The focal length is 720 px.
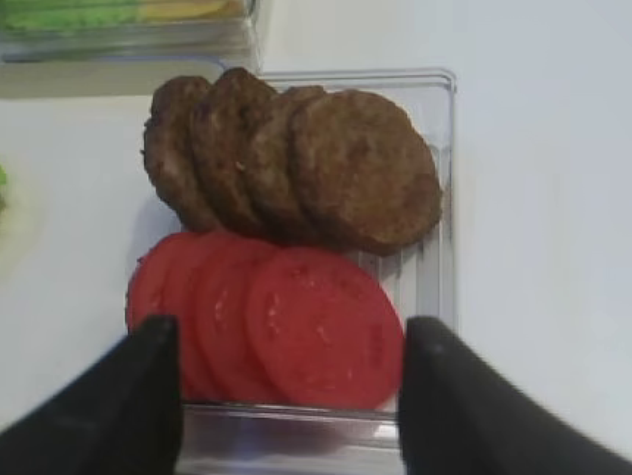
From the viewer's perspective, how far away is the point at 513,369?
1.138 ft

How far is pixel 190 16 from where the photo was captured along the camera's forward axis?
449 mm

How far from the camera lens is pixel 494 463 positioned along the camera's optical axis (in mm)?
75

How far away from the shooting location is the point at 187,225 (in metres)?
0.34

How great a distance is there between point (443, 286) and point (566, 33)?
19.7 centimetres

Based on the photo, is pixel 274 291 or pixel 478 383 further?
pixel 274 291

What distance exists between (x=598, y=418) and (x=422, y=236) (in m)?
0.12

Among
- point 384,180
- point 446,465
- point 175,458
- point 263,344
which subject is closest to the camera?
point 446,465

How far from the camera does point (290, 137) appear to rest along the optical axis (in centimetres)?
35.8

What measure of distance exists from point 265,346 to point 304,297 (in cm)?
3.5

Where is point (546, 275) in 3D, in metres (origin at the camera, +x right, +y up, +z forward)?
(0.117, -0.019, 0.371)

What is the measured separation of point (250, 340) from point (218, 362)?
1.7 centimetres

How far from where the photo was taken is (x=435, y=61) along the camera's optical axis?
1.503 ft

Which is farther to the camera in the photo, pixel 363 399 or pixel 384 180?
pixel 384 180

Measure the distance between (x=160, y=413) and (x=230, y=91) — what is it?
0.28 m

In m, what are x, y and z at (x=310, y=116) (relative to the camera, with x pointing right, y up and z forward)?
(-0.003, 0.060, 0.357)

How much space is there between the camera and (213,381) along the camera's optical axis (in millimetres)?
309

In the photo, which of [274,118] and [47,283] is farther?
[47,283]

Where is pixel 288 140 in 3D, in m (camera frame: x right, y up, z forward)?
(-0.014, 0.049, 0.358)

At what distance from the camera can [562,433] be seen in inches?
3.26

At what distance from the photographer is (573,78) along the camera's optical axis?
0.44m

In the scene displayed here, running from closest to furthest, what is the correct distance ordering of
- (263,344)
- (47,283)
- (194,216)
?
(263,344) < (194,216) < (47,283)

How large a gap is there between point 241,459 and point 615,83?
0.991 feet
